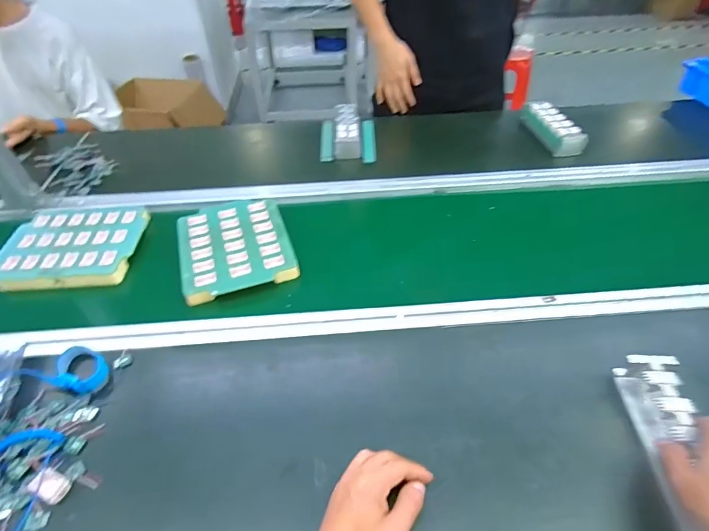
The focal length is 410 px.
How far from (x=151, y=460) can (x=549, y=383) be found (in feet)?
1.562

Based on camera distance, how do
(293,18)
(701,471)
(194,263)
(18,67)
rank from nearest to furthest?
(701,471) → (194,263) → (18,67) → (293,18)

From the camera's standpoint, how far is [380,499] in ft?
1.222

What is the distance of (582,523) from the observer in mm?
416

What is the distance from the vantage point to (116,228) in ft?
2.412

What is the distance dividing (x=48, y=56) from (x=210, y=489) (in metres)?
1.248

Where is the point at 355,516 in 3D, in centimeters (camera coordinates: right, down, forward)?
(0.0, 22.0, 35.8)

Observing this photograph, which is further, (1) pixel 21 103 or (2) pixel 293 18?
(2) pixel 293 18

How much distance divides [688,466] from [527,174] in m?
0.639

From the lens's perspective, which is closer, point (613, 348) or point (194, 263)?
point (613, 348)

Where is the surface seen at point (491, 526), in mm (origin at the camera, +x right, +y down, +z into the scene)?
(138, 262, 414)

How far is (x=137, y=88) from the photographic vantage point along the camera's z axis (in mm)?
2201

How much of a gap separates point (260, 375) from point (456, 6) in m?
0.929

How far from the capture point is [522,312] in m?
0.601

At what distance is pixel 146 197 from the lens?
0.868 metres

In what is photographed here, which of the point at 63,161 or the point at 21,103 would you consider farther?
the point at 21,103

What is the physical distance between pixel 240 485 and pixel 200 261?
1.183 ft

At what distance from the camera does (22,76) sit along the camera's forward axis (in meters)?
1.089

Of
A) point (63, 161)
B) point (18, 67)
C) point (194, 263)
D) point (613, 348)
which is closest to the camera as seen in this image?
point (613, 348)

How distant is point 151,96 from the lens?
2.230 meters

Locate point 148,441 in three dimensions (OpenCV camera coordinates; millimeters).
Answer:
(-241, 205, 473)

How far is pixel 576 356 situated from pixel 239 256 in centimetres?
51.7

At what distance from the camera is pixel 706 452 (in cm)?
40.1
